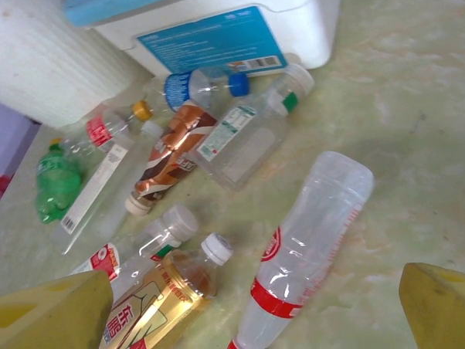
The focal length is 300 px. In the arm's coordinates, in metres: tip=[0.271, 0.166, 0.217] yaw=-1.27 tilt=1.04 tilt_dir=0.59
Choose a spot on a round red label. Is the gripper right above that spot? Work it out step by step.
Round red label: pixel (275, 242)
Where the gripper would land: (362, 318)
Gap right in the picture ≈ -0.052 m
Gap up in the picture ≈ 0.058 m
Picture right, in the arm's axes = (cos(yaw), sin(yaw)) = (cos(-1.27), sin(-1.27)) = (0.296, -0.955)
Picture up, in the arm's axes = (-sin(yaw), cos(yaw)) = (0.955, 0.296)
Move = gap right × picture right + gap up × picture up = -0.052 × (0.296, -0.955) + 0.058 × (0.955, 0.296) = (0.040, 0.067) m
Goal = tip + move = (0.271, 0.166) + (0.040, 0.067) = (0.311, 0.233) m
Distance to move = √(0.040² + 0.067²) = 0.078 m
Lined up (within 0.02 m)? 0.078 ≥ 0.02, so no
